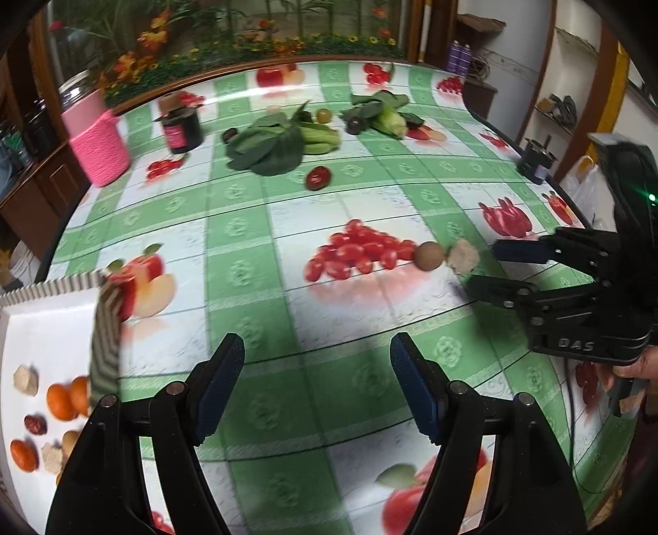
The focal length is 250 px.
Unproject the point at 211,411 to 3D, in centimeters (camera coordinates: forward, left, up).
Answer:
(7.2, 3.6, -4.9)

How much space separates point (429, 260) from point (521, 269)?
0.392 feet

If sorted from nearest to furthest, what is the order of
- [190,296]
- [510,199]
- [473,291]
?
[473,291] < [190,296] < [510,199]

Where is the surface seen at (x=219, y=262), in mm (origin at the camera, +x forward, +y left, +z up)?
(191, 77, 6)

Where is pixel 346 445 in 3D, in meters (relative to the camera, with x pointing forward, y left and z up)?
(0.119, -0.017, -0.100)

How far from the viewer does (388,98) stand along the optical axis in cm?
32.0

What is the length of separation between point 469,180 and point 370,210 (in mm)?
164

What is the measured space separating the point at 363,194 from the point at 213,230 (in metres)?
0.144

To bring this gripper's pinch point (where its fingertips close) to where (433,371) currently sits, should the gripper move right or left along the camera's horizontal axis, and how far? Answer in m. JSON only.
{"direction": "right", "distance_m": 0.043}

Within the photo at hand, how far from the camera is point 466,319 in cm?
16.4

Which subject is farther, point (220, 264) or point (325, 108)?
point (325, 108)

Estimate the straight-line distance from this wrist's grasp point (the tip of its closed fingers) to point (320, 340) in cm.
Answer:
2.9

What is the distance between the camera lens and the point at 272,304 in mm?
172

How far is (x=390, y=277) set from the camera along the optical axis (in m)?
0.184

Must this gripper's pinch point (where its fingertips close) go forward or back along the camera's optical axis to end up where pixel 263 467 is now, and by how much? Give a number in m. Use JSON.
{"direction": "back", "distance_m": 0.021}

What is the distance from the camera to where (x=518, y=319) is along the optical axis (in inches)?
6.36

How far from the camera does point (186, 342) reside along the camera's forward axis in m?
0.153

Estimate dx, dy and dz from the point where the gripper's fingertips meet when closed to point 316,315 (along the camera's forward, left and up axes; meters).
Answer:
(0.037, 0.000, 0.004)

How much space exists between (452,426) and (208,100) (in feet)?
1.732

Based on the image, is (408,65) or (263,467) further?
(408,65)

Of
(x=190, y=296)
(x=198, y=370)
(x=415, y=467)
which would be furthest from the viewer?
(x=190, y=296)

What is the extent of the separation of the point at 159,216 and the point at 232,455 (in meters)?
0.228

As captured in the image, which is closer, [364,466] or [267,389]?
[364,466]

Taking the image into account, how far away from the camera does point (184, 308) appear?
0.167m

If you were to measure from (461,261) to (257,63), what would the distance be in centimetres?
110.3

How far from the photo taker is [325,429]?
125 mm

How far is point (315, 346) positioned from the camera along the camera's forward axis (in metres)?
0.155
